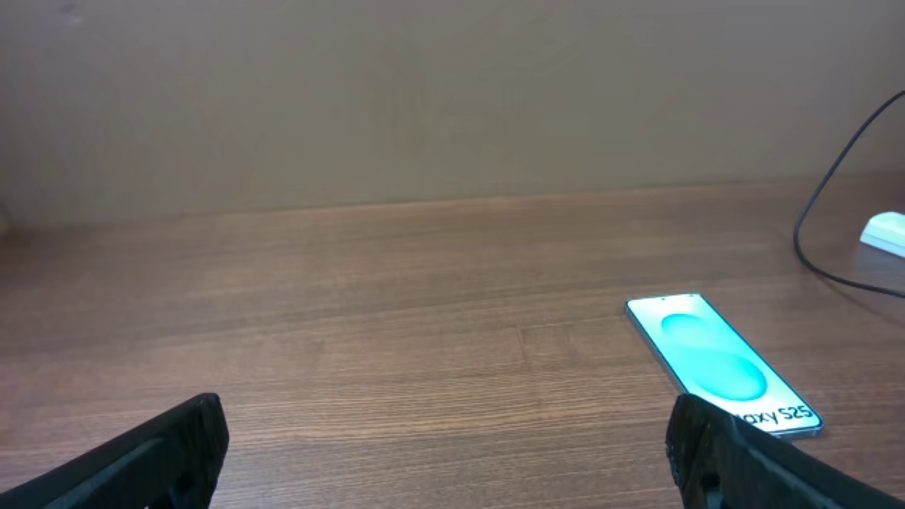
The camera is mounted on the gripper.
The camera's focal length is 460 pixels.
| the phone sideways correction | right by 187 millimetres |
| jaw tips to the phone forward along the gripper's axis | 184 millimetres |
